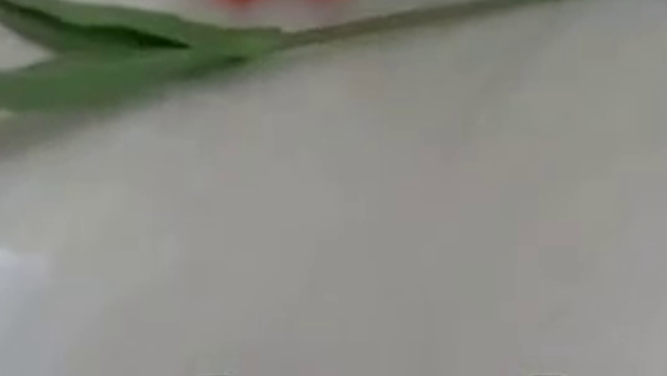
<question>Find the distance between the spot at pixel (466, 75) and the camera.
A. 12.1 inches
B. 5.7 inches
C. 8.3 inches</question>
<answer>A.</answer>
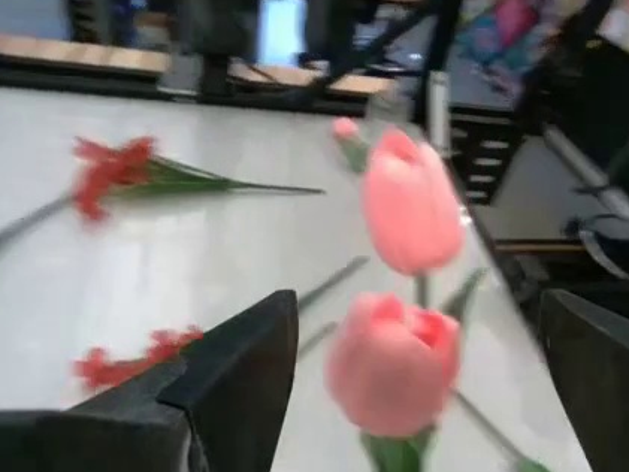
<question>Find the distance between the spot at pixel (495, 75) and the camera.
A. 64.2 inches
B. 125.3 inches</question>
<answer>B.</answer>
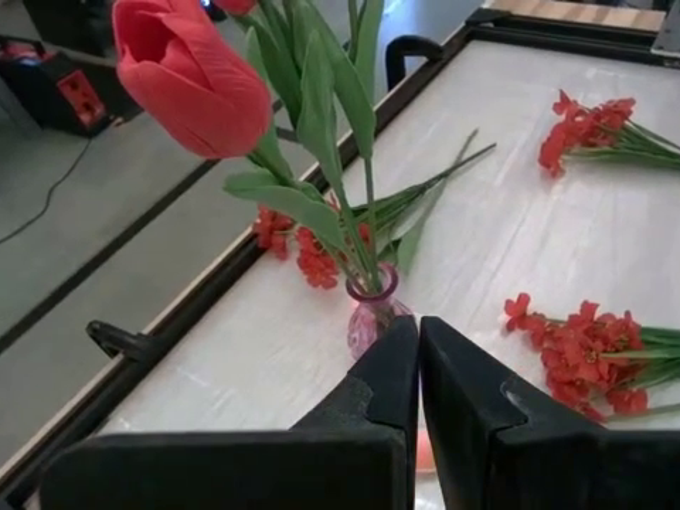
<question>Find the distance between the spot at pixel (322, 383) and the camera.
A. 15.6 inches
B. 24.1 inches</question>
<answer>A.</answer>
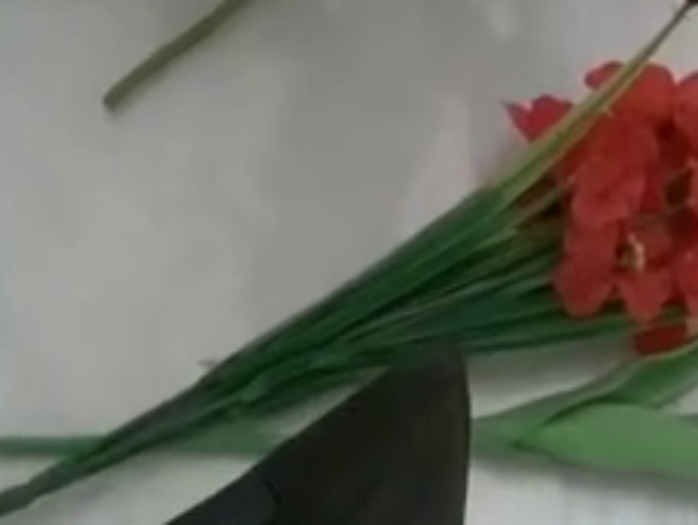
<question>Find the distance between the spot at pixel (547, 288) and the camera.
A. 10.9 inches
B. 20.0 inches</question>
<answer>A.</answer>
